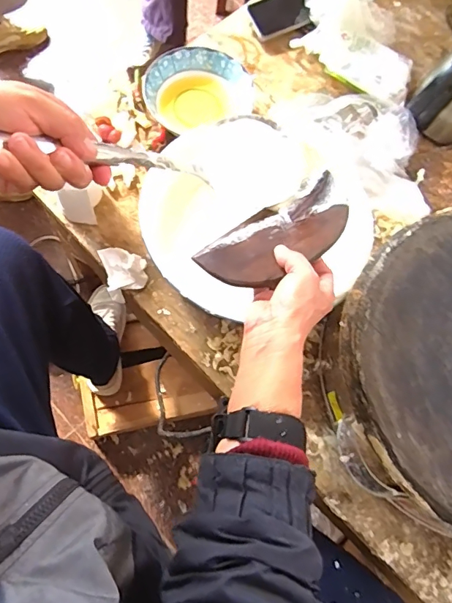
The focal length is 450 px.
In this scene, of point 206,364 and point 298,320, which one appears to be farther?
point 206,364

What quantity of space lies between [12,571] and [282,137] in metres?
0.46

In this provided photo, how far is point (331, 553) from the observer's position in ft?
2.14

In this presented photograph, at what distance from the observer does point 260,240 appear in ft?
1.50

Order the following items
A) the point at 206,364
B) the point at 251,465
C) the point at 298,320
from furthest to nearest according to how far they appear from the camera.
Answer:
the point at 206,364 → the point at 298,320 → the point at 251,465

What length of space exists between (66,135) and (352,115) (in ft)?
1.90

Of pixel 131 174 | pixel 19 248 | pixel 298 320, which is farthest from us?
pixel 131 174

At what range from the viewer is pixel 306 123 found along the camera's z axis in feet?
2.22

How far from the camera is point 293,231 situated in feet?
1.50

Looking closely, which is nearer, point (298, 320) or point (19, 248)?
point (298, 320)

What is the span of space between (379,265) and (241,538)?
0.35 m

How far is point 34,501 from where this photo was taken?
29.6 cm

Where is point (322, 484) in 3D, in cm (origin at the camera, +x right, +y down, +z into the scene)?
(12.0, 23.2, 58.9)

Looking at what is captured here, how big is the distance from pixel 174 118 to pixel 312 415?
0.51 metres

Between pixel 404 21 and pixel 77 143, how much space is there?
0.82 metres

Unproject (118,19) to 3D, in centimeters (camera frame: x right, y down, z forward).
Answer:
(-37.2, -96.7, 149.8)

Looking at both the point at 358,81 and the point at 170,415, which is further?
the point at 170,415

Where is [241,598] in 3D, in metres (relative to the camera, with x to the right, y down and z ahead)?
(0.008, 0.177, 0.272)

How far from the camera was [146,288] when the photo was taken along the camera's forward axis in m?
0.62

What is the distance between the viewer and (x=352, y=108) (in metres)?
0.75

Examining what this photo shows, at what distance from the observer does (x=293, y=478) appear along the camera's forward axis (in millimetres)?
324

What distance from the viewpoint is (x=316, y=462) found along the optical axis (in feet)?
1.95

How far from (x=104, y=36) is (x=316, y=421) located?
147.8 centimetres
